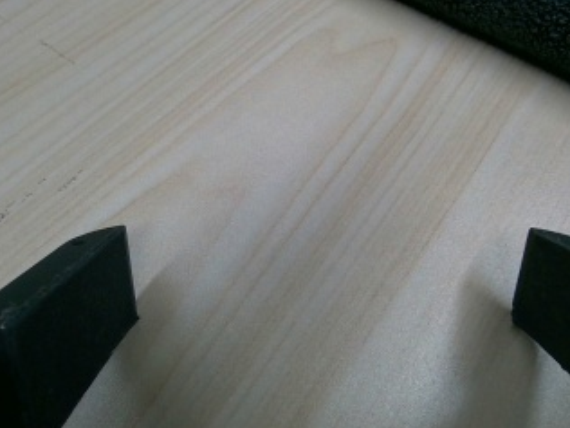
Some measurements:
what is distance of the spot at [170, 374] to the camera
[centimetres] Tell me briefly. Looks like 9.2 centimeters.
What distance separates the spot at [419, 374] from the spot at [422, 409]? [centimetres] Tell me briefly. approx 0.7 centimeters
depth of the spot at [42, 271]
[centimetres] Tell me briefly. Looks like 6.5 centimeters.
